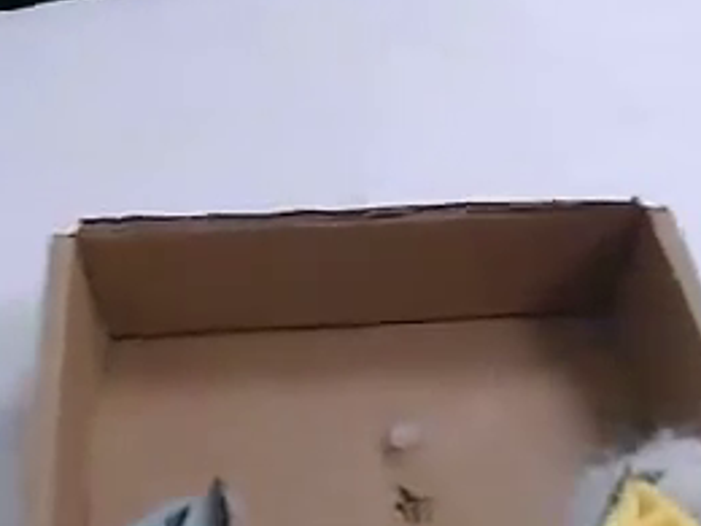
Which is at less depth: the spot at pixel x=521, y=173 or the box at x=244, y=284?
The box at x=244, y=284.
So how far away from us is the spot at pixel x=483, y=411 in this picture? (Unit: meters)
0.349m.
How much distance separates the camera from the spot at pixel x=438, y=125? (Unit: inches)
16.9in.
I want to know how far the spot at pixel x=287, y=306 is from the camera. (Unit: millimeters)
365mm.
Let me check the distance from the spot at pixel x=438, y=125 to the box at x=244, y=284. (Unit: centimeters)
11.0cm.
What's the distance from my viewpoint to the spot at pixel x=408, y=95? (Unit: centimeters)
44.1cm.
